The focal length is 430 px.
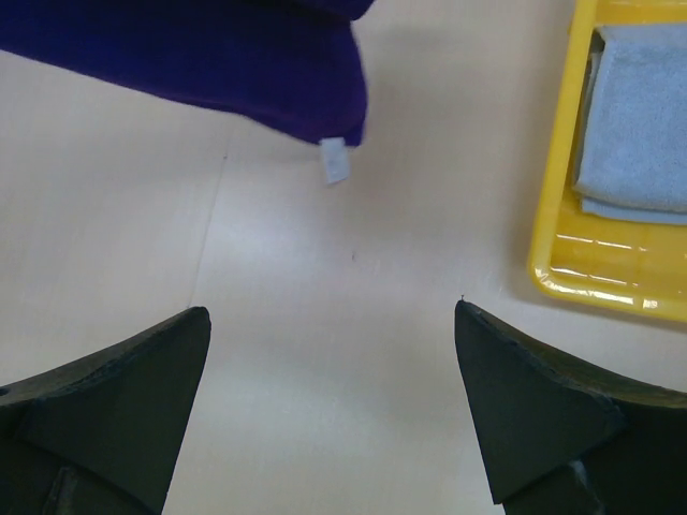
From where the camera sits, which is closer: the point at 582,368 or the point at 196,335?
the point at 582,368

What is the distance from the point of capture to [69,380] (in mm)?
83

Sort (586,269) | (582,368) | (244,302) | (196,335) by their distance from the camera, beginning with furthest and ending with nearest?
(244,302) > (586,269) > (196,335) > (582,368)

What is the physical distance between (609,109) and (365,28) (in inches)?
8.05

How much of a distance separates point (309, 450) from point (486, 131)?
28.4 centimetres

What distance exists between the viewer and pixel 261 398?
348 millimetres

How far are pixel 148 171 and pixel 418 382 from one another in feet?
1.021

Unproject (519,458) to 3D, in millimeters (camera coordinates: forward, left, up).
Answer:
(96, -39, -45)

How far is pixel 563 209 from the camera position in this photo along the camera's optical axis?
30.3cm

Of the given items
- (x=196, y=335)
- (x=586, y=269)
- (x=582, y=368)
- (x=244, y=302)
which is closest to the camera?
(x=582, y=368)

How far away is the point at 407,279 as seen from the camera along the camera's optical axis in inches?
12.93

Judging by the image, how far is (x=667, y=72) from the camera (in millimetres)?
276

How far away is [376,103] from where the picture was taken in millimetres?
351

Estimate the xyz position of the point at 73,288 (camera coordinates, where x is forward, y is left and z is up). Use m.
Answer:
(0.410, 0.266, -0.027)

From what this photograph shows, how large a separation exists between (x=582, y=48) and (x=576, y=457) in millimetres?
255

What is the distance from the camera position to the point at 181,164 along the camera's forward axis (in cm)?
39.3

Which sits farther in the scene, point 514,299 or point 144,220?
point 144,220

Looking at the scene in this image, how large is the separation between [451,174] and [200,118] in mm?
236

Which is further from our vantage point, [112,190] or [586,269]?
[112,190]

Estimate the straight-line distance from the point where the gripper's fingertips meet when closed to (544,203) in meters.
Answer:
0.172

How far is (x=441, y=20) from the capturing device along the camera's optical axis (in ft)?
1.135

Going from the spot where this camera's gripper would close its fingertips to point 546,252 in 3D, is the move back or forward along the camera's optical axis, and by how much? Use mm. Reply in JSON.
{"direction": "forward", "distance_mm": 103}

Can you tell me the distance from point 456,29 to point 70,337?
0.446 m

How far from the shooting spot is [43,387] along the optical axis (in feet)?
0.257

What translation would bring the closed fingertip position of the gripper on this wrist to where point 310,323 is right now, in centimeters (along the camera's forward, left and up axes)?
(19.5, 2.3, -3.2)

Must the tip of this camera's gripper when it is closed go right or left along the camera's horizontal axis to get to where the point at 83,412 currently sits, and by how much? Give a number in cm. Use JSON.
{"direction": "left", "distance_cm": 4.4}

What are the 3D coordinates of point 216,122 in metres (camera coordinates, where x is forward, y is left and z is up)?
(0.388, 0.119, 0.127)
